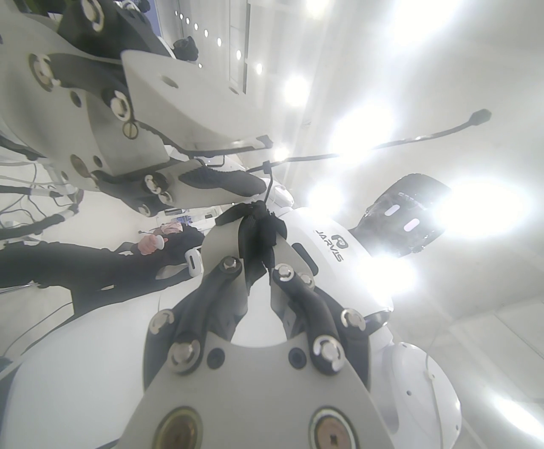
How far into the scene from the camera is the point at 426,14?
264.1 centimetres

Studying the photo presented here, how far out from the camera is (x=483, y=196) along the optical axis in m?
2.681

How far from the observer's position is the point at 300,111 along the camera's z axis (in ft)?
14.513

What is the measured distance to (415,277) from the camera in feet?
11.704

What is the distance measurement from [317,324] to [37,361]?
402 mm

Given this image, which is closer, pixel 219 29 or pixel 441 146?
pixel 441 146

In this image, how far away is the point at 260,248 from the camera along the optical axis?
0.117 metres

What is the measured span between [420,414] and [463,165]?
3.840 m

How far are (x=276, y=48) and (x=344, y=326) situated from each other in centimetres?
586.7

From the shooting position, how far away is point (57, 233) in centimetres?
149.1

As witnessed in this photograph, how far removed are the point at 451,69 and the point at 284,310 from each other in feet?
13.987

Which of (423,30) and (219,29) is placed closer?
(423,30)

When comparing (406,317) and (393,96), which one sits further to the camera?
(406,317)

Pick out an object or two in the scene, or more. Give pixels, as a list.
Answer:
- zip tie (266,166)

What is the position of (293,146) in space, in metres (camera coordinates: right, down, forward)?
(0.811, -1.963, 4.883)

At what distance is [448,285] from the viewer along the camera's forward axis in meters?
3.242

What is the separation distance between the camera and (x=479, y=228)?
2753mm

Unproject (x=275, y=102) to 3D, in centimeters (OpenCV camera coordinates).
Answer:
(34.5, -306.3, 482.6)
